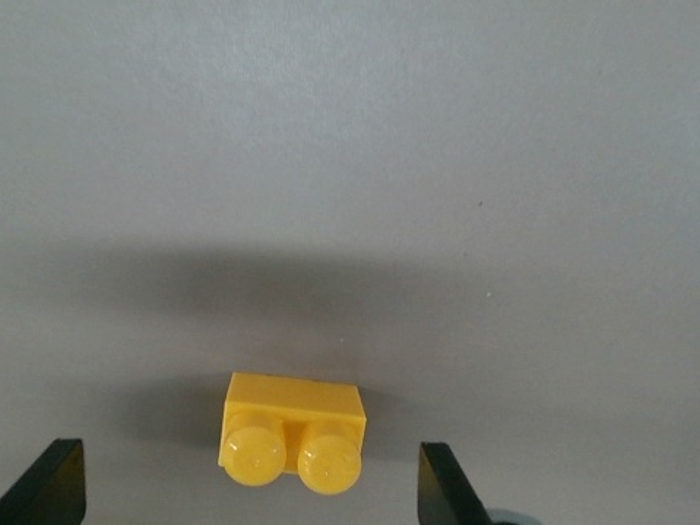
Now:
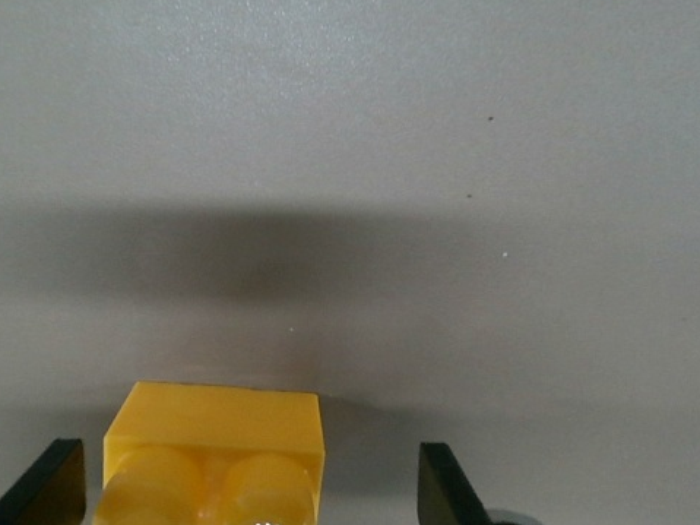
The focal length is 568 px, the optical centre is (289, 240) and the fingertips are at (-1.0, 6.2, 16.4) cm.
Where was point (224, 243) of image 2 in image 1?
[287, 279]
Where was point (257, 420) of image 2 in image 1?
[319, 399]
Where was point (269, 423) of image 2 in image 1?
[328, 401]
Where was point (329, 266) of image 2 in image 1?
[364, 298]
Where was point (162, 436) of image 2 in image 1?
[259, 405]
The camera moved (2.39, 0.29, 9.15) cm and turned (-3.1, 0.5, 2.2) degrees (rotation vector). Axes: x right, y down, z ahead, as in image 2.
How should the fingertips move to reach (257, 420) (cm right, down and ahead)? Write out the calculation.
Match in image 1: (319, 399)
Lens distortion: small
With the camera's turn undone = (319, 399) rotated by (3.1, -0.5, -2.2) degrees = (319, 365)
Disparity in x = 319 − 257 = 62 px
Pixels from centre = 319 − 289 = 30 px
Depth = (focal length × move right − pixels from centre × move ahead) ÷ disparity = (568 × 2.39 − 30 × 9.15) ÷ 62 = (1357.52 − 274.5) ÷ 62 = 1083.02 ÷ 62 = 17.5 cm
Right of the camera = (x − centre x) × depth ÷ focal length = (257 − 289) × 17.5 ÷ 568 = -1.0 cm
Down from the camera = (y − centre y) × depth ÷ focal length = (420 − 240) × 17.5 ÷ 568 = 5.5 cm
Offset = (right, down, depth) − fingertips = (-1.0, 5.5, 17.5) − (-1.0, 6.2, 16.4) = (0.0, -0.7, 1.1) cm
If I closed now, would that point be between the fingertips? maybe
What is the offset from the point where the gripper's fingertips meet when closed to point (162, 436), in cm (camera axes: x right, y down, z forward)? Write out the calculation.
Match in image 1: (259, 405)
Lens distortion: small
With the camera's turn undone = (259, 405) rotated by (3.1, -0.5, -2.2) degrees = (260, 373)
Disparity in x = 260 − 162 = 98 px
Pixels from centre = 260 − 289 = -29 px
Depth = (focal length × move right − pixels from centre × move ahead) ÷ disparity = (568 × 2.39 − (-29) × 9.15) ÷ 98 = (1357.52 − (-265.35)) ÷ 98 = 1622.87 ÷ 98 = 16.6 cm
Right of the camera = (x − centre x) × depth ÷ focal length = (162 − 289) × 16.6 ÷ 568 = -3.7 cm
Down from the camera = (y − centre y) × depth ÷ focal length = (436 − 240) × 16.6 ÷ 568 = 5.7 cm
Offset = (right, down, depth) − fingertips = (-3.7, 5.7, 16.6) − (-1.0, 6.2, 16.4) = (-2.7, -0.5, 0.2) cm
If I closed now, would that point be between the fingertips? maybe
